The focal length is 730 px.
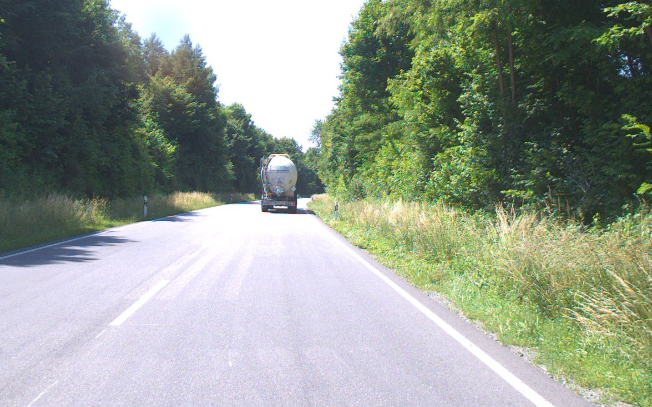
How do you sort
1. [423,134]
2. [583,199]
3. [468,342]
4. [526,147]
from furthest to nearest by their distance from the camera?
[423,134] > [526,147] > [583,199] > [468,342]

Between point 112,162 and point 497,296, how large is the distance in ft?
131

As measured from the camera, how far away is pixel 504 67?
22.4 m

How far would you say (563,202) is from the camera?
1633 centimetres

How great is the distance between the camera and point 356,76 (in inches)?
1816

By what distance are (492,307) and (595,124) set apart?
7748 millimetres

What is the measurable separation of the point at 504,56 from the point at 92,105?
85.0 feet

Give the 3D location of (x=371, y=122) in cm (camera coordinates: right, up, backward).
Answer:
(318, 536, -5132)

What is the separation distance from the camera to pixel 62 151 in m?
37.8

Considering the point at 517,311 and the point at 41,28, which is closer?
the point at 517,311

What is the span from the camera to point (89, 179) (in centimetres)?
4040

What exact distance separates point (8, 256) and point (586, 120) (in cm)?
1305

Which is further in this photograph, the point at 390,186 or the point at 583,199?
the point at 390,186

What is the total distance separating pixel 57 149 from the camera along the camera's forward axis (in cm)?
3430

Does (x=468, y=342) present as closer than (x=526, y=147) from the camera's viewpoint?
Yes

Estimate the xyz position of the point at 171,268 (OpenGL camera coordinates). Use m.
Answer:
(-2.97, -1.20, -14.09)

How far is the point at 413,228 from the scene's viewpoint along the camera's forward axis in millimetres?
17208

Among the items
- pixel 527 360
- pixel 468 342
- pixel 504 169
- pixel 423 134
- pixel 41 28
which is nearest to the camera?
pixel 527 360

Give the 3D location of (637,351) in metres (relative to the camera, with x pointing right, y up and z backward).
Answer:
(2.41, -1.09, -5.80)

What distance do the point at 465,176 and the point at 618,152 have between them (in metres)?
9.57

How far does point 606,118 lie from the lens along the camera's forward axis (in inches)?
633

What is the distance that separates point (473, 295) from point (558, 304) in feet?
6.22

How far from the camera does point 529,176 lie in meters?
17.9
